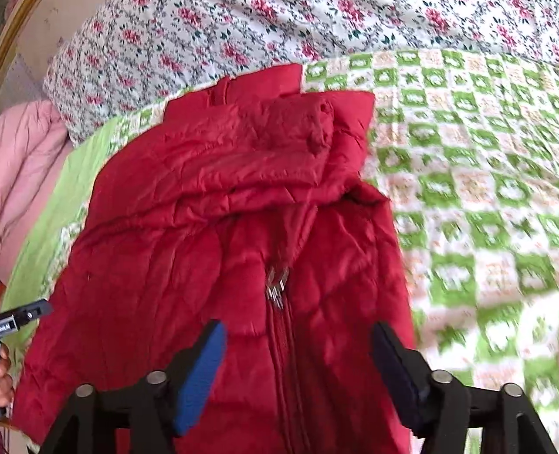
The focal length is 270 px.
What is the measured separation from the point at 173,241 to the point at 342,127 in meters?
0.220

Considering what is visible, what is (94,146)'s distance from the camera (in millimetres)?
597

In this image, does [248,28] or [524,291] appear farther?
[248,28]

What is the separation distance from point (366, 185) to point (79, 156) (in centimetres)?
83.0

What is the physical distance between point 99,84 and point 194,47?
0.292 m

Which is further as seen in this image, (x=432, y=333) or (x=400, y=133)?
(x=400, y=133)

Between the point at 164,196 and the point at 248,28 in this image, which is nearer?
the point at 164,196

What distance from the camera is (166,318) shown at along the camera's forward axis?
213mm

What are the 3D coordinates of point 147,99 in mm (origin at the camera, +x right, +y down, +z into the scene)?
(-326, -318, 548)

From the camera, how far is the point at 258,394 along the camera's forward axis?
0.505ft

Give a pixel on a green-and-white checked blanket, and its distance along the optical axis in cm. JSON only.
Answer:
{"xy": [509, 216], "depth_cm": 18.8}

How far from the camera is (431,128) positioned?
0.284 metres

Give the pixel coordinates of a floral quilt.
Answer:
[291,11]

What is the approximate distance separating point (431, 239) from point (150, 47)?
604 mm

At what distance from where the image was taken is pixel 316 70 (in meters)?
0.415

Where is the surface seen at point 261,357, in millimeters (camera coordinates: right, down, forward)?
(-14, 91, 173)

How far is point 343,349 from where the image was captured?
6.00 inches

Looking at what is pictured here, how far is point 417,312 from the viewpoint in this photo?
6.99 inches

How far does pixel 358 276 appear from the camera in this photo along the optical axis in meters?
0.182
